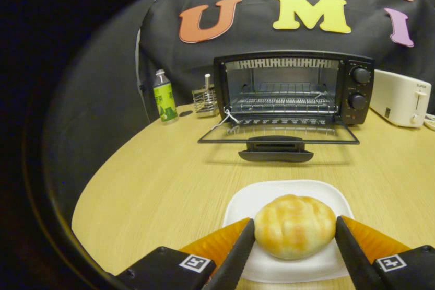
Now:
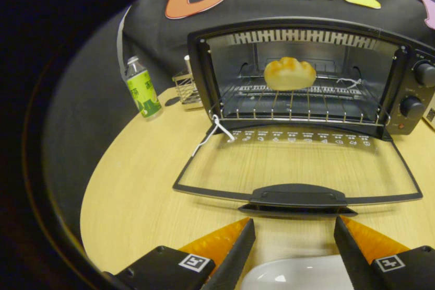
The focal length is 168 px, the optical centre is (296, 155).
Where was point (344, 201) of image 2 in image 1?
[300, 140]
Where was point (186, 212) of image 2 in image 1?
[200, 166]
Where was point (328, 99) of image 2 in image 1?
[300, 106]
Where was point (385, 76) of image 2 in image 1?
[335, 83]
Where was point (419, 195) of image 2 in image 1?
[356, 141]
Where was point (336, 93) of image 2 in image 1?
[306, 103]
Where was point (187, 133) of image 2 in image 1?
[202, 129]
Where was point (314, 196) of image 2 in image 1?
[283, 138]
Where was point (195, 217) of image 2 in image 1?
[206, 168]
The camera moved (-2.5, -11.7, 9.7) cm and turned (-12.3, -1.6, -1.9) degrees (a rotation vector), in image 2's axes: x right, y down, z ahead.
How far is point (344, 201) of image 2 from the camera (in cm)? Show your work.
Match in image 1: (300, 140)
Lens distortion: too large to triangulate
Depth ≈ 12.7 cm
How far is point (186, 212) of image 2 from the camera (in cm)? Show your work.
Match in image 1: (200, 166)
Lens distortion: too large to triangulate
Depth ≈ 15.7 cm
